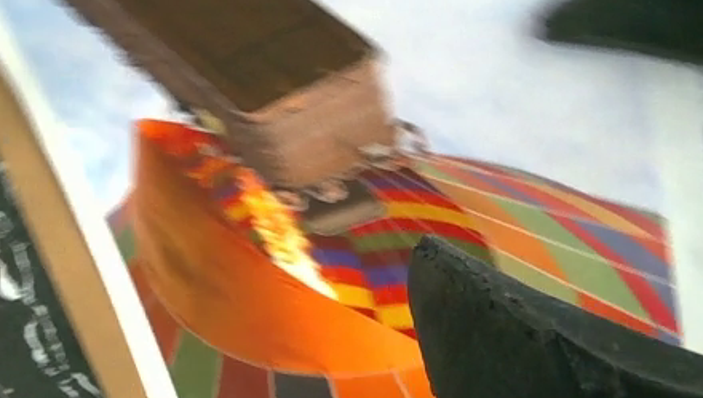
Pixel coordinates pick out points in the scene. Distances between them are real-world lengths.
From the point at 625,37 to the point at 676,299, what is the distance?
0.423 ft

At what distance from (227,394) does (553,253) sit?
20.5cm

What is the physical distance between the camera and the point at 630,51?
243 mm

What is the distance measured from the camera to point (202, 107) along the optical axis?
31.8cm

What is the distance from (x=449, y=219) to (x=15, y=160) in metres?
0.240

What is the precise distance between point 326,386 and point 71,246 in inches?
6.66

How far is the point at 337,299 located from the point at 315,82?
14.1 centimetres

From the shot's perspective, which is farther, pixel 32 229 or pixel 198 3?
pixel 32 229

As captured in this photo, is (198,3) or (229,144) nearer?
(198,3)

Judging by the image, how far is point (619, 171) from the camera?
0.932 feet

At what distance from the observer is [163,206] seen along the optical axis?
14.23 inches

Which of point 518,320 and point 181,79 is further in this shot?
point 181,79

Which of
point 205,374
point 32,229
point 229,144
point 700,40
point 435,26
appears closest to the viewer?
point 700,40

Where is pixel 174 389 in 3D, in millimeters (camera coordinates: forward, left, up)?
(406, 105, -113)

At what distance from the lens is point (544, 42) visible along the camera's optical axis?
0.850 feet

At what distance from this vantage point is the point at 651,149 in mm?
276

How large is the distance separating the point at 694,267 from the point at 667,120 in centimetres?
7.0

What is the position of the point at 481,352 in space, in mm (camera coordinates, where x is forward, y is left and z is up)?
(117, -20, -24)

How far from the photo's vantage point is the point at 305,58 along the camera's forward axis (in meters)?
0.284

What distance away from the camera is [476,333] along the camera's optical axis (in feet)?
0.389

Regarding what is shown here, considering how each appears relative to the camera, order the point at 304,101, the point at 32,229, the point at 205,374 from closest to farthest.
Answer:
the point at 304,101, the point at 32,229, the point at 205,374

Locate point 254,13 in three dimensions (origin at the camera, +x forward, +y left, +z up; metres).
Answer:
(0.277, 0.040, 0.076)

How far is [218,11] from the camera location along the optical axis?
0.280 m
